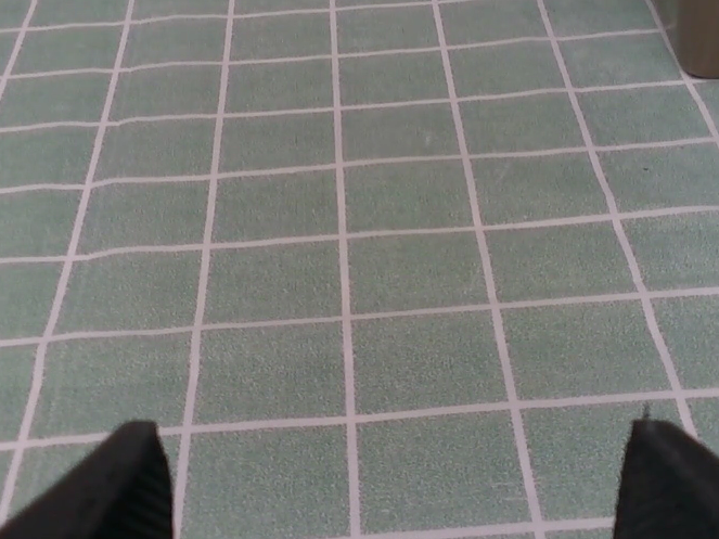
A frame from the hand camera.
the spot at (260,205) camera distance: 368 mm
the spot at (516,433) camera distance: 291 mm
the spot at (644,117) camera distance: 392 mm
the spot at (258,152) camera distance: 390 mm
